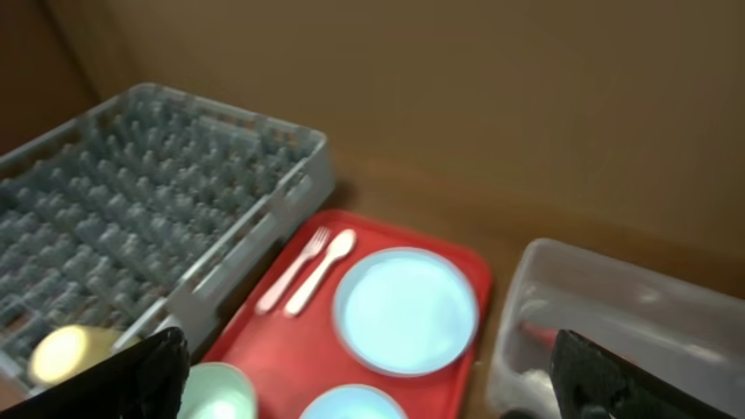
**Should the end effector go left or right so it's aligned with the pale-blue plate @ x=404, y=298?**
right

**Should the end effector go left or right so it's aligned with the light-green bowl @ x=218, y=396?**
left

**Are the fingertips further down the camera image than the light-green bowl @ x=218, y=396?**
no

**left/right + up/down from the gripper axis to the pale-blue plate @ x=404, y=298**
right by 0.046 m, down by 0.258 m

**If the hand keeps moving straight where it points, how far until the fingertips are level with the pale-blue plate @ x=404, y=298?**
approximately 0.351 m

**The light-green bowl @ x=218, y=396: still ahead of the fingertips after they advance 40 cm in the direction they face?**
no

